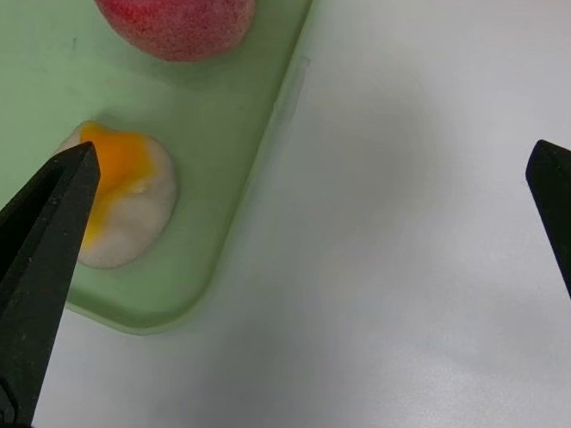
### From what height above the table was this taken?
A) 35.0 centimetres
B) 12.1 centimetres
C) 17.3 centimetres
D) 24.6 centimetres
D

